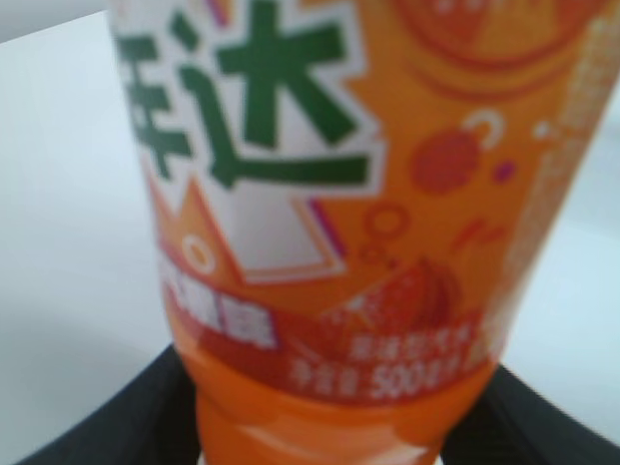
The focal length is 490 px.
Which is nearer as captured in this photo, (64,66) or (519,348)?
(519,348)

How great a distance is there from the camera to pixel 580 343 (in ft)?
0.64

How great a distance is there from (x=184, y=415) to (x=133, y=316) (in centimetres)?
10.9

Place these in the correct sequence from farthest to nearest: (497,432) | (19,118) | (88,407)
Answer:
1. (19,118)
2. (88,407)
3. (497,432)

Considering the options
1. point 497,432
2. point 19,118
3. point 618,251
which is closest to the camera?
point 497,432

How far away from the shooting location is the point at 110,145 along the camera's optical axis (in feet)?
0.97

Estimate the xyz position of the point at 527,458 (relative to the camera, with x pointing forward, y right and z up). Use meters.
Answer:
(0.071, 0.030, -0.032)

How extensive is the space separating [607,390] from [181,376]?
159 mm

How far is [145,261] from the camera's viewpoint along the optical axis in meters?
0.22

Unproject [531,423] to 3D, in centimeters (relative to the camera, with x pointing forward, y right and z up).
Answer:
(7.9, 3.5, -3.0)

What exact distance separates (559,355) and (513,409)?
0.13 meters

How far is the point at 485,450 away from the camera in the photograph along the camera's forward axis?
0.287 feet

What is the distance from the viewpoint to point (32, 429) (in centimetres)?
15.9

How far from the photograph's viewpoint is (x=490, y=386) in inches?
3.53

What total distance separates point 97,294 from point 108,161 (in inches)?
4.12

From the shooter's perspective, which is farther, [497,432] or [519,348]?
[519,348]

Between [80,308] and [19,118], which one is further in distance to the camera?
[19,118]

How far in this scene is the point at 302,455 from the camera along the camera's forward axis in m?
0.08

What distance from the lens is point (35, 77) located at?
14.21 inches

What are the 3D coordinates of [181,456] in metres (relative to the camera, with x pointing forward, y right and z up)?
(0.097, -0.025, -0.043)

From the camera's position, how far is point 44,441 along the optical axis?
157mm

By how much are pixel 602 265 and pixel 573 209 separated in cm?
4.3

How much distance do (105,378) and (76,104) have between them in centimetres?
22.6
